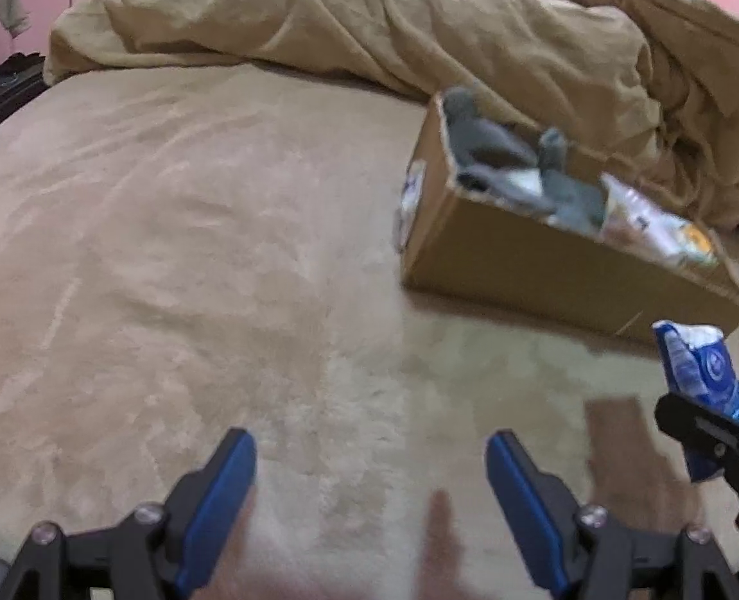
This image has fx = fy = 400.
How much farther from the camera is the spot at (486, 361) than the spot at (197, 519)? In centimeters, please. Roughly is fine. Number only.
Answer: 12
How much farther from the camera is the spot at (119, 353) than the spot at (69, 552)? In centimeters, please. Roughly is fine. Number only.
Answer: 10
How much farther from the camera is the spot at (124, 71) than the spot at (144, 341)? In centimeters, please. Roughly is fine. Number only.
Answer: 22
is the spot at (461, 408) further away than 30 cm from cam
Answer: No.
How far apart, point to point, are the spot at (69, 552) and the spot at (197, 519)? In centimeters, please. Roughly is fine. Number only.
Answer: 3
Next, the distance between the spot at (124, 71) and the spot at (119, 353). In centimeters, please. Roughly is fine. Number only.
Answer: 46
